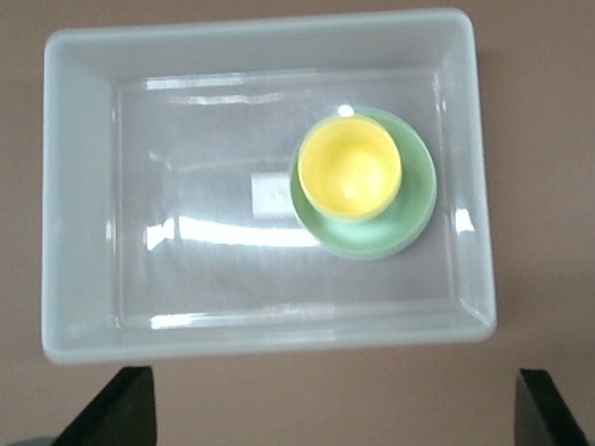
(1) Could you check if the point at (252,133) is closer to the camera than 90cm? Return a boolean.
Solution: true
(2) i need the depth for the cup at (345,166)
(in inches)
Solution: 17.3in
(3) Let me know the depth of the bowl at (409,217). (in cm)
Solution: 48.1cm
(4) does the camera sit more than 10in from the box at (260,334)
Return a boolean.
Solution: true
